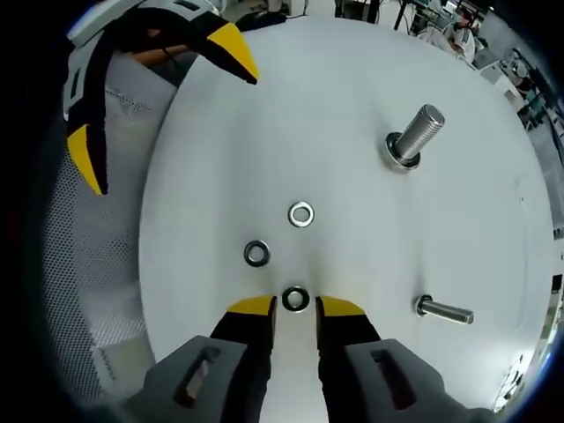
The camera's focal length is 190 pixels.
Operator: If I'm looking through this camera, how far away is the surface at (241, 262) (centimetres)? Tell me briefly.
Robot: Relative to the camera, the surface at (241, 262) sits at a depth of 12.6 centimetres.
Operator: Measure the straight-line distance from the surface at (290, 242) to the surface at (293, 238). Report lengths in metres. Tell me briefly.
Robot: Straight-line distance, the surface at (290, 242) to the surface at (293, 238): 0.004 metres.
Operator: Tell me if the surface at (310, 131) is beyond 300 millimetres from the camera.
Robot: no
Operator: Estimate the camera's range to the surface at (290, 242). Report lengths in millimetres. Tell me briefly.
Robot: The distance from the camera to the surface at (290, 242) is 128 millimetres.
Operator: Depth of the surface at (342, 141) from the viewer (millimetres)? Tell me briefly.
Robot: The depth of the surface at (342, 141) is 144 millimetres.
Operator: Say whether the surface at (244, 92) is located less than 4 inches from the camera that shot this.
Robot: no
